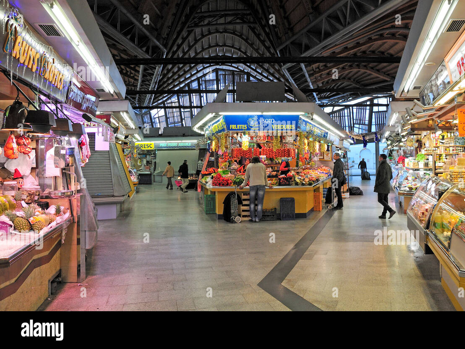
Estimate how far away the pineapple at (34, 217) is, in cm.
405.1
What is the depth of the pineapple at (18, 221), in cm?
385.4
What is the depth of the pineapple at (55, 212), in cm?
459.6
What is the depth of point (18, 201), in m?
4.40
